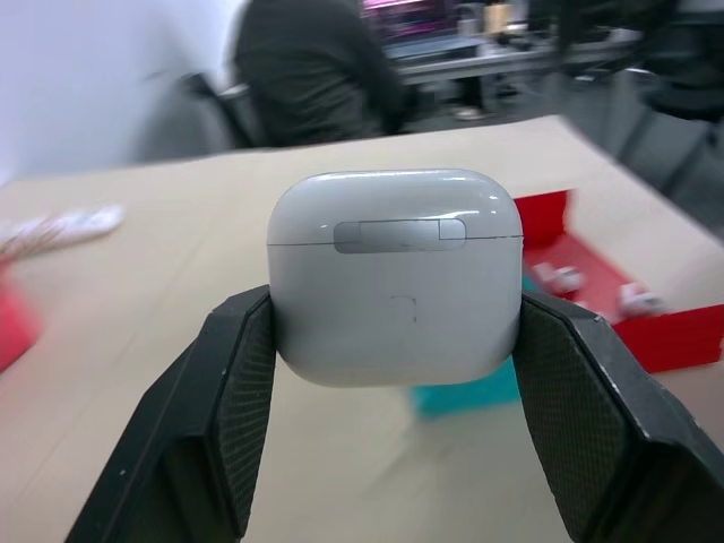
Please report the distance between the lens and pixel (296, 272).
3.5 inches
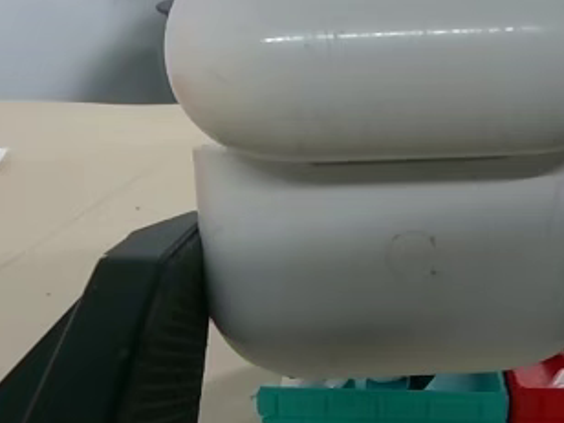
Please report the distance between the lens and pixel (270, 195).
3.3 inches
